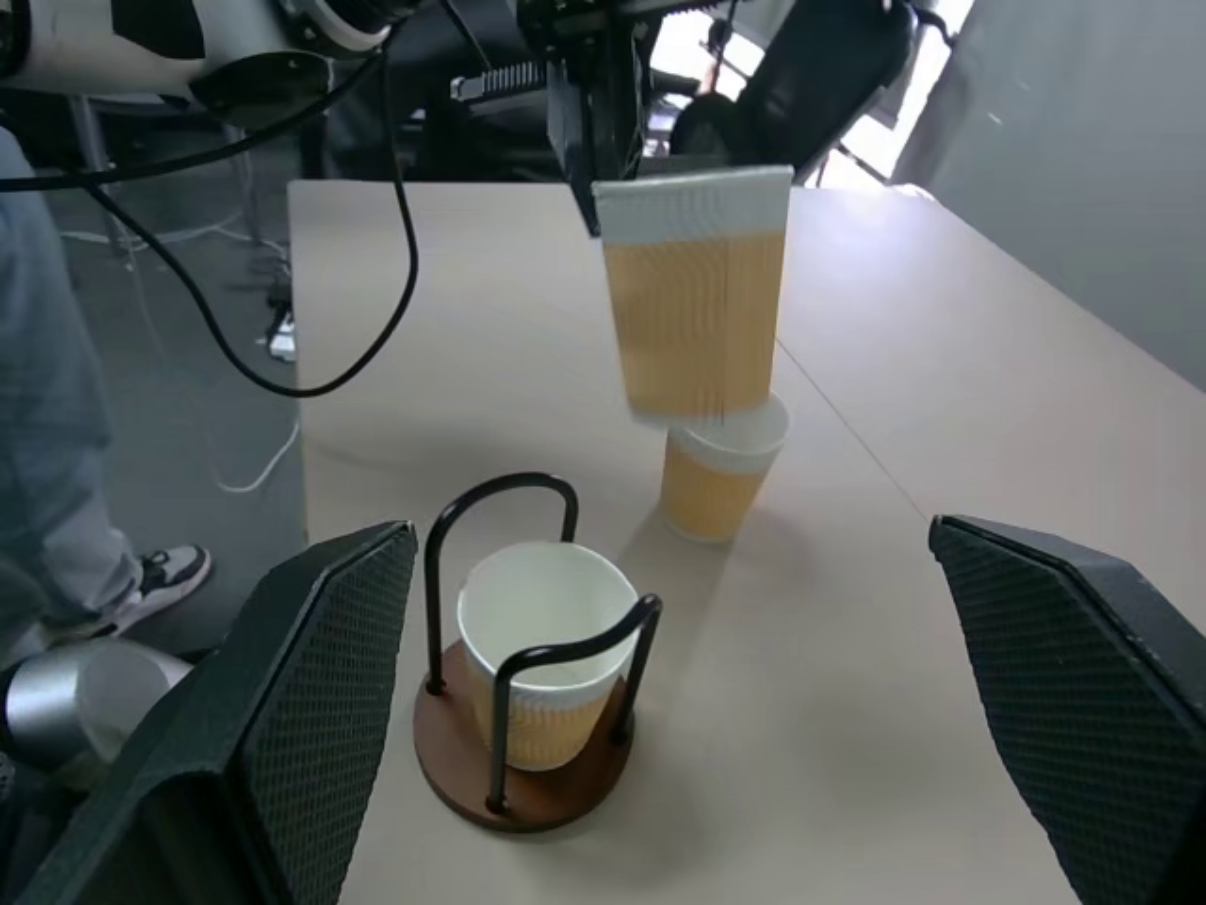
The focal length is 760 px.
Relative to the camera, what is the 3D location of the tan paper cup? Give three values in centimetres along the axes x right, y down, z forward.
=> (3.6, -7.5, 26.0)
